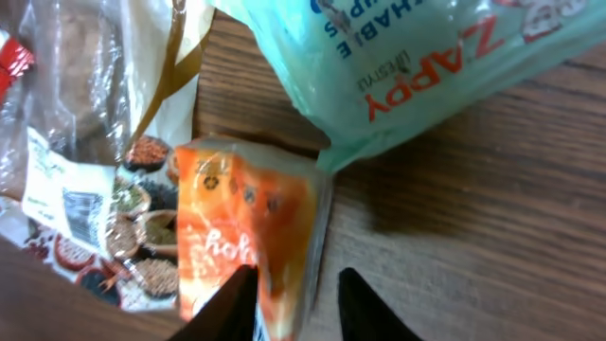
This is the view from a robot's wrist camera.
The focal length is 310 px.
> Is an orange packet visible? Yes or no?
Yes.
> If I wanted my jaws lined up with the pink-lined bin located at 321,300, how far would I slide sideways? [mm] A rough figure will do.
Not in the image.
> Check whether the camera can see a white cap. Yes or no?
No.
